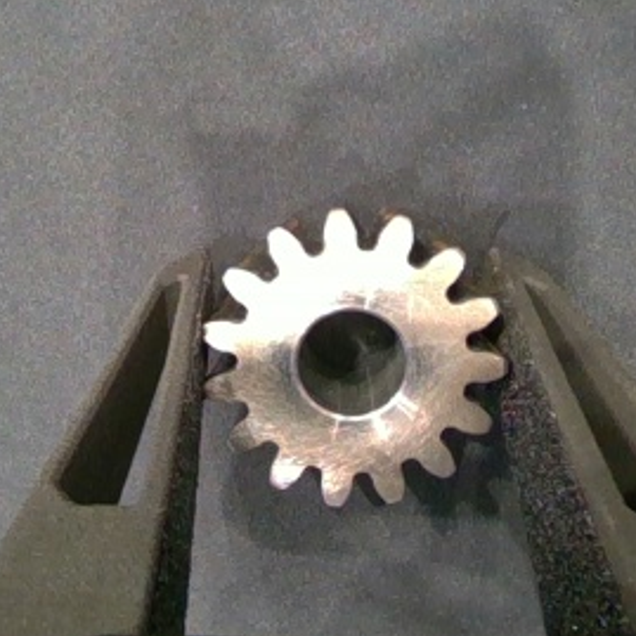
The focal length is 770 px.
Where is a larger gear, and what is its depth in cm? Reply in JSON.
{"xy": [353, 374], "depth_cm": 12.3}
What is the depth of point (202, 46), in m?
0.127
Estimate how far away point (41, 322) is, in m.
0.137
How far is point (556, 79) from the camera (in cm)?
12.4
